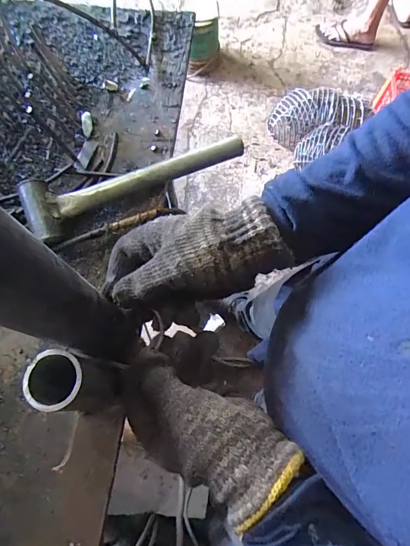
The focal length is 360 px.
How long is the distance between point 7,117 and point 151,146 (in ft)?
0.586

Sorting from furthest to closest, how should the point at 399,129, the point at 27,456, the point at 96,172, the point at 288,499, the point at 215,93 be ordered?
the point at 215,93, the point at 96,172, the point at 27,456, the point at 399,129, the point at 288,499

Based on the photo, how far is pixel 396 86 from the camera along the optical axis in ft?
4.130

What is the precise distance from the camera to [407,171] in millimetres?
281

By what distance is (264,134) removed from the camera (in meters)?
1.495

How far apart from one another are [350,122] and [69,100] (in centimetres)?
125.8

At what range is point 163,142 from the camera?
42.7 cm

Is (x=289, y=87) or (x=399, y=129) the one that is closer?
(x=399, y=129)

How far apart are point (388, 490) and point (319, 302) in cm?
13.1

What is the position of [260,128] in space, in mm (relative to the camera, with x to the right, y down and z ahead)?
(229, -602, 1513)

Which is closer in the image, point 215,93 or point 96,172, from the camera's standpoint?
point 96,172

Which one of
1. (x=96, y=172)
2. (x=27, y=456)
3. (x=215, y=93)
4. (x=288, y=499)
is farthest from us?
(x=215, y=93)

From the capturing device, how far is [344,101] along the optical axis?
144.9 centimetres

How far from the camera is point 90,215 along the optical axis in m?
0.402

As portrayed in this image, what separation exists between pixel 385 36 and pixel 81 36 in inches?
70.07

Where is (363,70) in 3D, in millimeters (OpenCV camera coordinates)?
(709, -905, 1625)

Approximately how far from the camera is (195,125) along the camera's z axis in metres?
1.509

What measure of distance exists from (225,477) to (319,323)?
12.7cm

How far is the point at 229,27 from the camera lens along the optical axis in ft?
5.491

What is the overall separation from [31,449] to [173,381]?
0.162 metres

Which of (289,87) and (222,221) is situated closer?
(222,221)

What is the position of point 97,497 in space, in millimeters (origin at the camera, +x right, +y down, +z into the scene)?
(-94, 195, 316)

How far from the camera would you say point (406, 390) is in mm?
209
